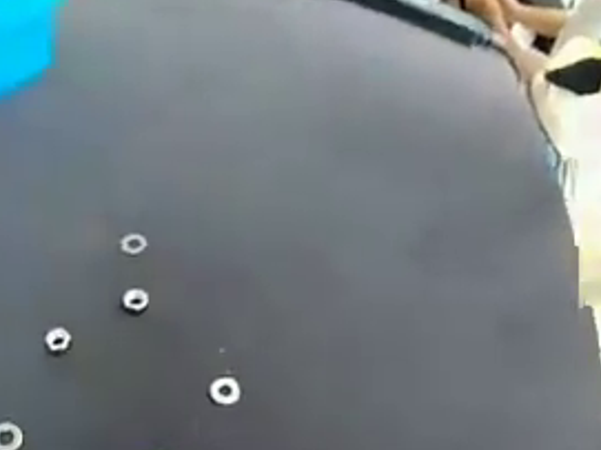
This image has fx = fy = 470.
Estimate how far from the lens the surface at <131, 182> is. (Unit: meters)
Somewhere near 0.195 m.
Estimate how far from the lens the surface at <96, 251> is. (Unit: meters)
Somewhere near 0.163 m.
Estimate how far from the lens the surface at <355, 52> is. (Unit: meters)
Somewhere near 0.387 m.
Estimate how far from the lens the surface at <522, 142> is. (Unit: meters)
Somewhere near 0.351 m.
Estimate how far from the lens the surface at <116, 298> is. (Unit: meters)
Somewhere near 0.151 m.
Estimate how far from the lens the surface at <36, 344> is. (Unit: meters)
Somewhere near 0.128 m.
